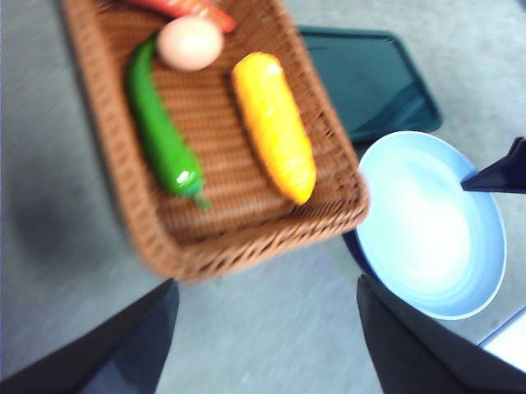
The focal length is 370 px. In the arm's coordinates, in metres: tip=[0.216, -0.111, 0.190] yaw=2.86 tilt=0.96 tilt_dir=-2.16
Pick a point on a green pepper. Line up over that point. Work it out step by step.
Green pepper: at (160, 132)
Spot straight below the gripper: (171, 360)
Offset right in the picture ~ -0.037 m
Offset up in the picture ~ 0.151 m
Picture right, in the arm's axes = (cos(yaw), sin(yaw)) = (cos(2.86), sin(2.86)) = (-0.961, 0.278)
Picture up, in the arm's axes = (-sin(yaw), cos(yaw)) = (-0.278, -0.961)
Move = offset right * picture right + offset up * picture up = -0.037 * (-0.961, 0.278) + 0.151 * (-0.278, -0.961) = (-0.006, -0.155) m
Target = tip + move = (0.216, -0.111) + (-0.006, -0.155) = (0.210, -0.266) m
Distance to move = sqrt((-0.006)**2 + (-0.155)**2) = 0.155 m
Lined up to begin with (within 0.02 m)? 0.155 >= 0.02, so no
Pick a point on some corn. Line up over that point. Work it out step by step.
Corn: at (273, 125)
Spot straight below the gripper: (171, 360)
Offset right in the picture ~ 0.051 m
Offset up in the picture ~ 0.178 m
Picture right, in the arm's axes = (cos(yaw), sin(yaw)) = (cos(2.86), sin(2.86)) = (-0.961, 0.278)
Picture up, in the arm's axes = (-sin(yaw), cos(yaw)) = (-0.278, -0.961)
Move = offset right * picture right + offset up * picture up = 0.051 * (-0.961, 0.278) + 0.178 * (-0.278, -0.961) = (-0.098, -0.157) m
Target = tip + move = (0.216, -0.111) + (-0.098, -0.157) = (0.118, -0.268) m
Distance to move = sqrt((-0.098)**2 + (-0.157)**2) = 0.185 m
Lined up to begin with (within 0.02 m)? 0.185 >= 0.02, so no
